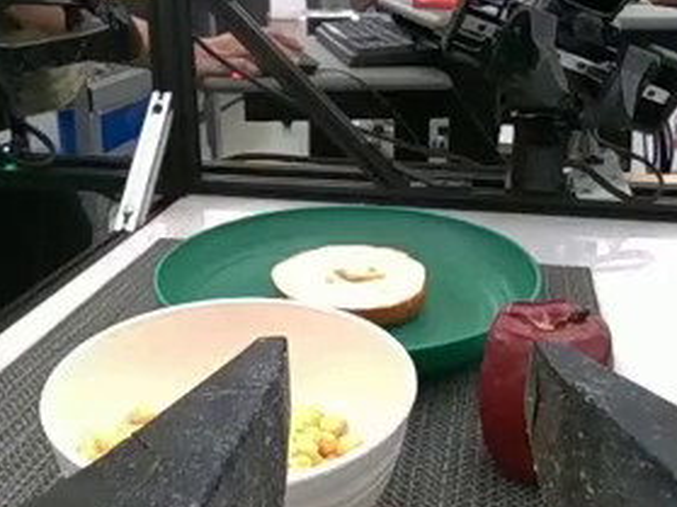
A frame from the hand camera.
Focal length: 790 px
Which one is more in the foreground, the point at (615,435) or the point at (205,61)?
[A] the point at (615,435) [B] the point at (205,61)
A

So how far away from us is the point at (452,302) in this picture?
[A] 239 mm [B] 365 mm [C] 156 mm [D] 559 mm
D

How far into the scene is the point at (435,236), counting from the camera?
[A] 634 mm [B] 954 mm [C] 1435 mm [D] 2159 mm
A

How far apart, point to point, are the point at (452,302) and the point at (615,435)?
[A] 484 mm [B] 740 mm
A

For the log: distance between the point at (435,236) and the point at (379,379)?
[A] 162 mm [B] 282 mm [C] 493 mm [D] 861 mm
B

